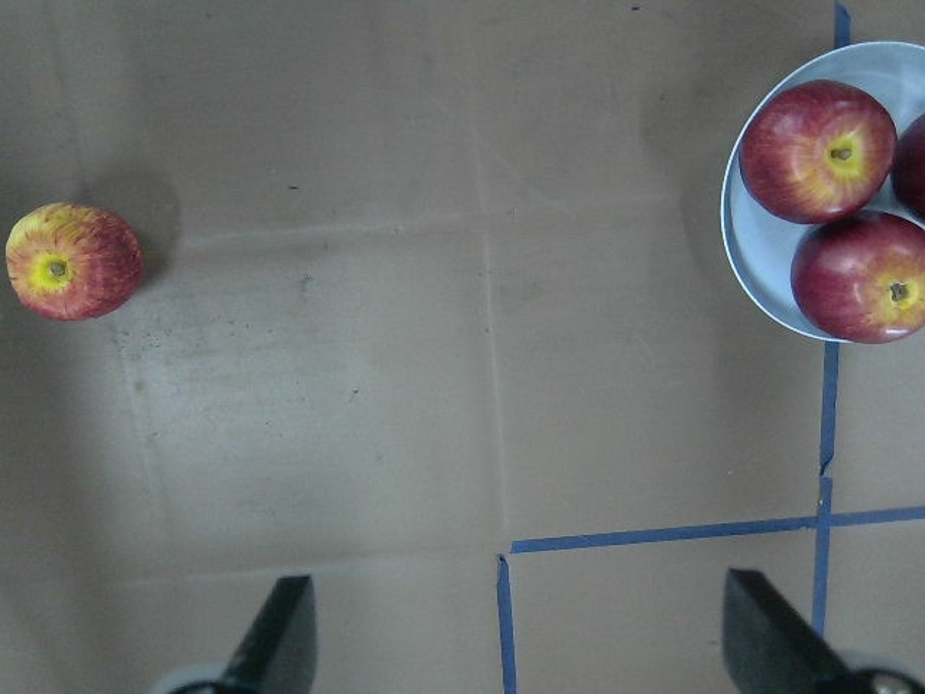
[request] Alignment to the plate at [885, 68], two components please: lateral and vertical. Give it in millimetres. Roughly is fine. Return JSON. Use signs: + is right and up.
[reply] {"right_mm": 245, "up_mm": 200}
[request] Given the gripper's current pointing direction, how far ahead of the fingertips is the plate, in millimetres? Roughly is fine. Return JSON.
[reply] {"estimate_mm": 274}
